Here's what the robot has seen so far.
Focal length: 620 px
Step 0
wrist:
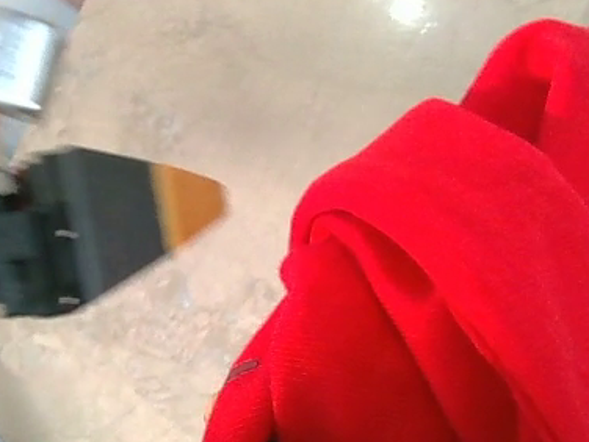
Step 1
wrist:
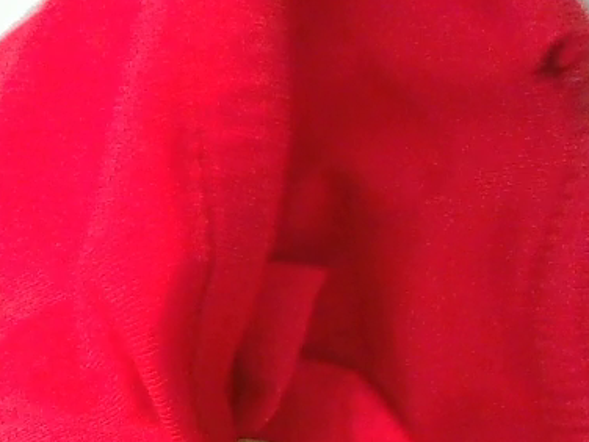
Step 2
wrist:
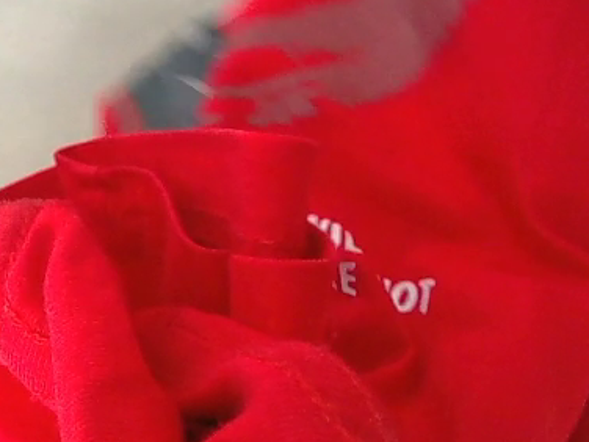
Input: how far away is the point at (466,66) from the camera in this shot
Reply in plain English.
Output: From the lens, the point at (466,66) is about 18.5 centimetres away.
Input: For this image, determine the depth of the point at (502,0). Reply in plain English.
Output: The estimated depth of the point at (502,0) from the camera is 18.1 centimetres.
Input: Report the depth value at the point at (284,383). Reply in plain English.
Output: The depth of the point at (284,383) is 7.2 centimetres.
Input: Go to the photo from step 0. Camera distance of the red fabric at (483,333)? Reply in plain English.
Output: The red fabric at (483,333) appears at a camera distance of 7.8 centimetres.
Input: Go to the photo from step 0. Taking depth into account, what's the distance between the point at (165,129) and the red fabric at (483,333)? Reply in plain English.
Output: Measured point to point, the point at (165,129) and the red fabric at (483,333) are 53.5 centimetres apart.
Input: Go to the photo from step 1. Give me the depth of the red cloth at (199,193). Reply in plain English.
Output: Looking through the camera, the red cloth at (199,193) is about 8.7 centimetres away.
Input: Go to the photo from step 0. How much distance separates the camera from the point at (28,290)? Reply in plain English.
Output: From where the picture was taken, the point at (28,290) is about 23.2 centimetres away.
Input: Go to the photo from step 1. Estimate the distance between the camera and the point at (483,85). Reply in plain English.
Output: The range from the camera to the point at (483,85) is 9.4 centimetres.
